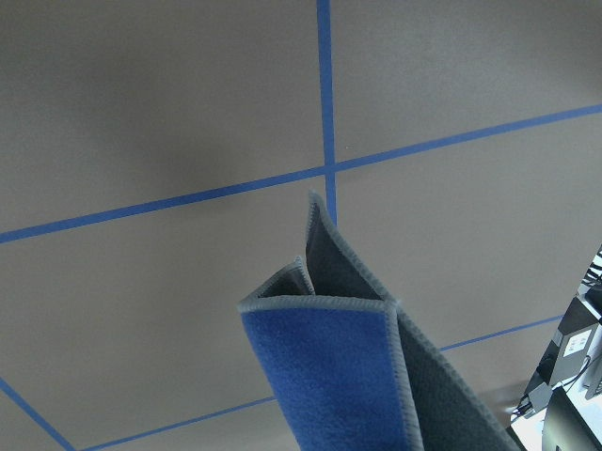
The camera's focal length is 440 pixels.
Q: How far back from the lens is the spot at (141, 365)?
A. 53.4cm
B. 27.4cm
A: A
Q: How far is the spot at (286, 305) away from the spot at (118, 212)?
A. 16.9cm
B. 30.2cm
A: B
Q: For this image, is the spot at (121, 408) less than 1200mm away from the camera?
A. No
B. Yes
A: B
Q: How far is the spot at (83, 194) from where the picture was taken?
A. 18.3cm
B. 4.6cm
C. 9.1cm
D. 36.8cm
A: D
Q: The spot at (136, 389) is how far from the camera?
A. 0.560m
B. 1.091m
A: A
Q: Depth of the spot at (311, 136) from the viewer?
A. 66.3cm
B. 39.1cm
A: B
